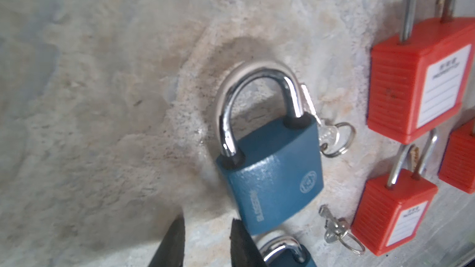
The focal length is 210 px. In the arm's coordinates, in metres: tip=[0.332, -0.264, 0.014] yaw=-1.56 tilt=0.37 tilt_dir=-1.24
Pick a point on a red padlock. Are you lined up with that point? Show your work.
Red padlock: at (395, 202)
Spot straight below the gripper: (200, 218)
Offset right in the image ≈ 0.117 m
Offset up in the image ≈ -0.012 m (as if seen from straight overhead; perspective puts the point's pixel above the landing spot)
Image right, in the arm's axes = (cos(yaw), sin(yaw)) = (cos(-1.56), sin(-1.56)) = (0.011, -1.000)
Image up, in the arm's axes = (-sin(yaw), cos(yaw)) = (1.000, 0.011)
Move = offset right × image right + offset up × image up = 0.117 × (0.011, -1.000) + (-0.012) × (1.000, 0.011) = (-0.011, -0.117) m
Goal = tip + move = (0.332, -0.264) + (-0.011, -0.117) = (0.321, -0.381) m
Distance to move = √((-0.011)² + (-0.117)²) = 0.118 m
Lined up (within 0.02 m)? 0.118 ≥ 0.02, so no
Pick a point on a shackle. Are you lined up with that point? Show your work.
Shackle: at (449, 2)
Spot straight below the gripper: (200, 218)
Offset right in the image ≈ 0.114 m
Offset up in the image ≈ 0.090 m
Image right, in the arm's axes = (cos(yaw), sin(yaw)) = (cos(-1.56), sin(-1.56)) = (0.011, -1.000)
Image up, in the arm's axes = (-sin(yaw), cos(yaw)) = (1.000, 0.011)
Move = offset right × image right + offset up × image up = 0.114 × (0.011, -1.000) + 0.090 × (1.000, 0.011) = (0.091, -0.113) m
Goal = tip + move = (0.332, -0.264) + (0.091, -0.113) = (0.423, -0.377) m
Distance to move = √(0.091² + (-0.113)²) = 0.145 m
Lined up (within 0.02 m)? 0.145 ≥ 0.02, so no
